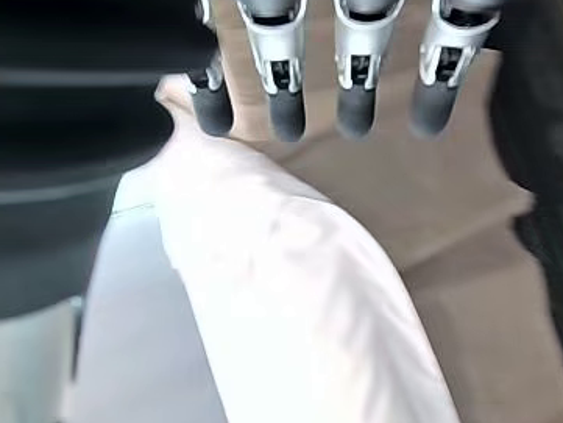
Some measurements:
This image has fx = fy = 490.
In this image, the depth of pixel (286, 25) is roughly 0.134 m.
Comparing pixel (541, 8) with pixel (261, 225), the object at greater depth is pixel (541, 8).
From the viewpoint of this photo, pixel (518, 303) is 0.572 m away.
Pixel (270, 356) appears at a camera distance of 0.571 m.
